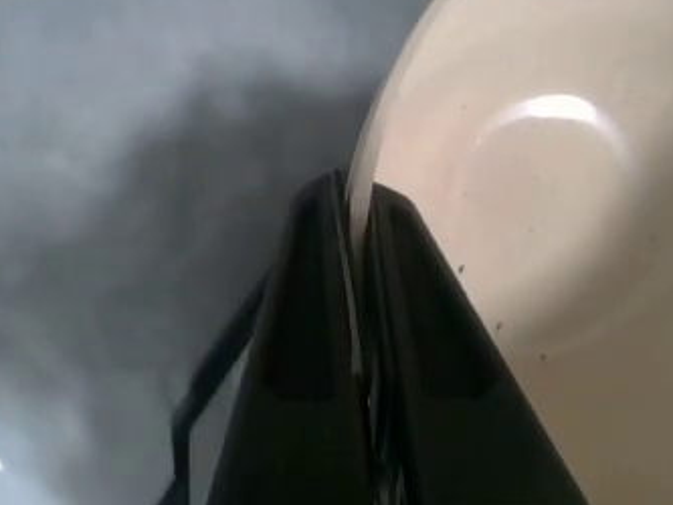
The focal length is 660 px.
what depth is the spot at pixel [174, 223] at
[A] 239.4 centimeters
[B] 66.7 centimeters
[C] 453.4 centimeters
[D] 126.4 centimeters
[B]
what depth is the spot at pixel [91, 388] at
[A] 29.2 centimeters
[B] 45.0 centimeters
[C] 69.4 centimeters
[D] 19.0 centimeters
[C]
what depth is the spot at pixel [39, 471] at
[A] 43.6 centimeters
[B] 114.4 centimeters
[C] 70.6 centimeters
[C]
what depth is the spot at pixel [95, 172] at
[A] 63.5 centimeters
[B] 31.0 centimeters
[A]
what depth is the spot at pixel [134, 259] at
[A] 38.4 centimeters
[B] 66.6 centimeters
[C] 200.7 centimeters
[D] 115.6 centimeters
[B]
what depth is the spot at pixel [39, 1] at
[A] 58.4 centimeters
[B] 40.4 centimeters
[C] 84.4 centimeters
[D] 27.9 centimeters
[A]
